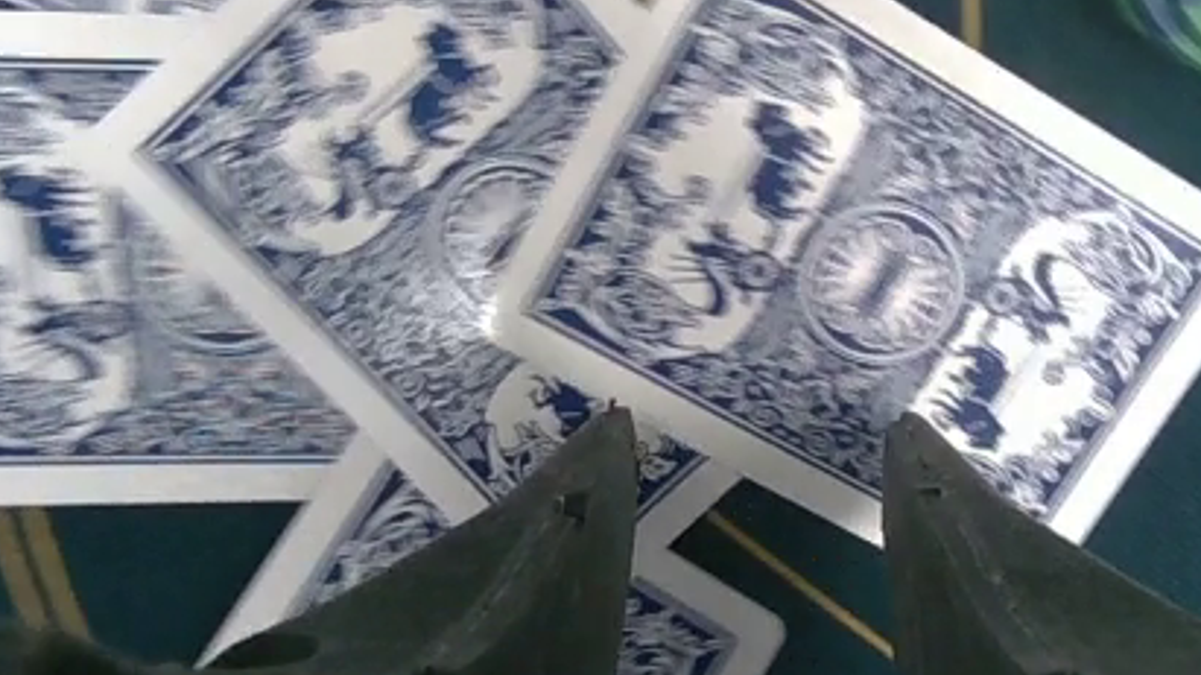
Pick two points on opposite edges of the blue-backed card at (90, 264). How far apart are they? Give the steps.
Real size ≈ 6.3 cm
Edges: (86, 15), (94, 500)
Size in the image = √((94 − 86)² + (500 − 15)²) = 485 px
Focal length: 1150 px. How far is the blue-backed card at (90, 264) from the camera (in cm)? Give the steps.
Distance from the camera = focal length × real size ÷ size in the image = 1150 × 6.3 ÷ 485 = 14.9 cm
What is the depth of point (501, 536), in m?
0.100
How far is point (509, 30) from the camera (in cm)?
14.0
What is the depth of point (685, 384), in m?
0.153
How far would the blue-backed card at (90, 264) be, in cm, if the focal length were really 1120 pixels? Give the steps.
Distance from the camera = focal length × real size ÷ size in the image = 1120 × 6.3 ÷ 485 = 14.5 cm
